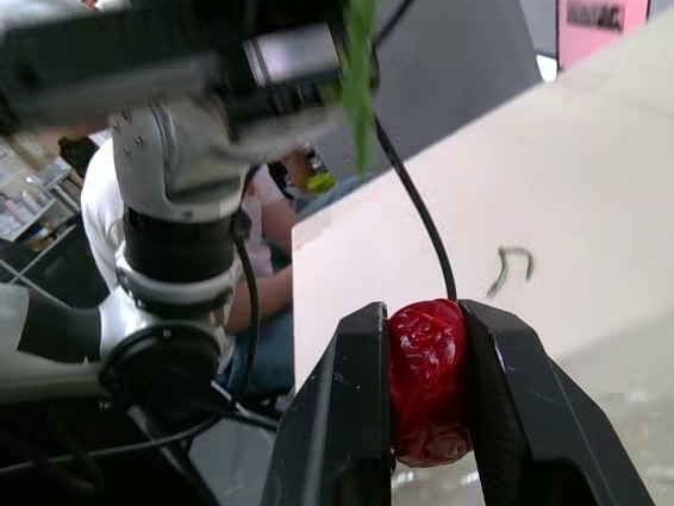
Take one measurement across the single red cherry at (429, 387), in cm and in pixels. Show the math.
True span ≈ 3.0 cm
Opposite edges: (426, 302), (432, 466)
Span in pixels = √((432 − 426)² + (466 − 302)²) = 164 px
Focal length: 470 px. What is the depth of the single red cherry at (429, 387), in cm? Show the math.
Distance = focal length × true span / span in pixels = 470 × 3.0 / 164 = 8.6 cm
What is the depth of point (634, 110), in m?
0.431
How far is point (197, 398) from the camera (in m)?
0.285
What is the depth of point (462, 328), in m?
0.086
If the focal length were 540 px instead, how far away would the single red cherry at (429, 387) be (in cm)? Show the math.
Distance = focal length × true span / span in pixels = 540 × 3.0 / 164 = 9.9 cm
